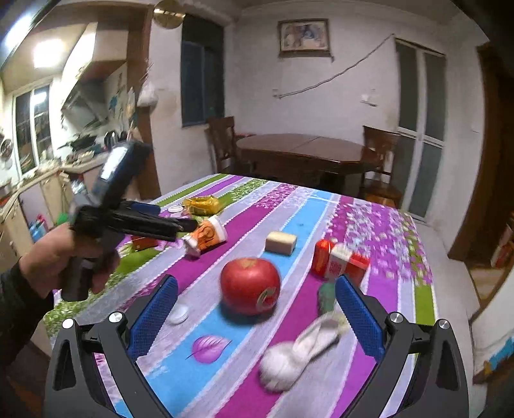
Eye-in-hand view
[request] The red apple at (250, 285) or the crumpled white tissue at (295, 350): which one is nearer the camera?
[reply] the crumpled white tissue
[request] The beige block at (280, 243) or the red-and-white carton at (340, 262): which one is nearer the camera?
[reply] the red-and-white carton
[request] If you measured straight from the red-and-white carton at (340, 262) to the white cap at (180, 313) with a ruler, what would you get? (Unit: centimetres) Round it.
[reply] roughly 23 centimetres
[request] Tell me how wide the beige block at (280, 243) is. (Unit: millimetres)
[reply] roughly 52 millimetres
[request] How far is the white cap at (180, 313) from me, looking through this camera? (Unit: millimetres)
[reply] roughly 224 millimetres
